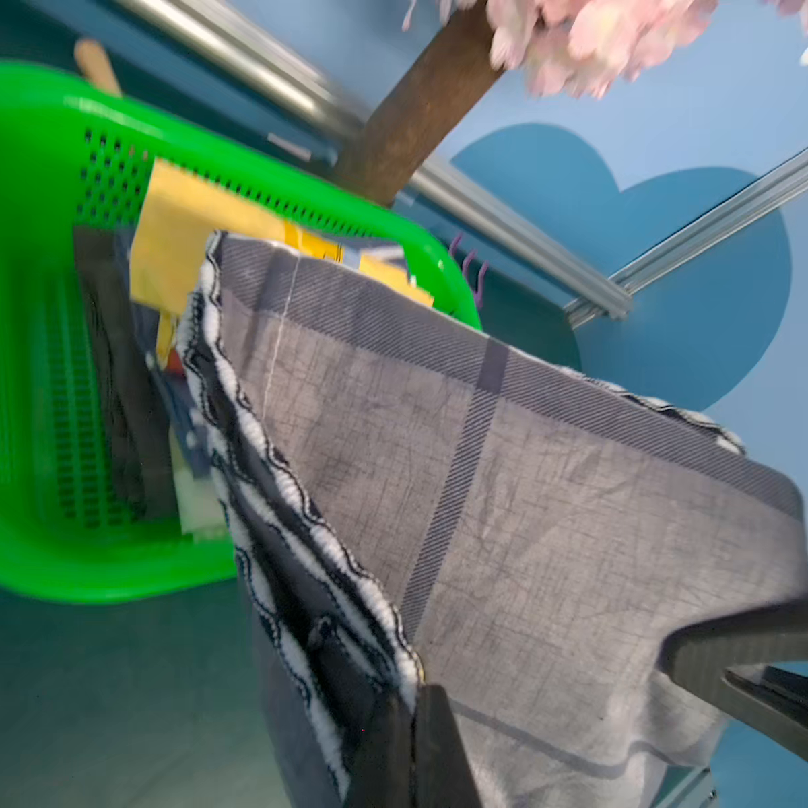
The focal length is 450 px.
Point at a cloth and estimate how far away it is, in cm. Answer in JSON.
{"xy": [135, 425], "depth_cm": 27.5}
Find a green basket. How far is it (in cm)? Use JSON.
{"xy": [32, 155], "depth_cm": 24.3}
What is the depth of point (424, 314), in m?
0.131
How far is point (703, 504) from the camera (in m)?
0.138
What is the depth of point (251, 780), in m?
0.279
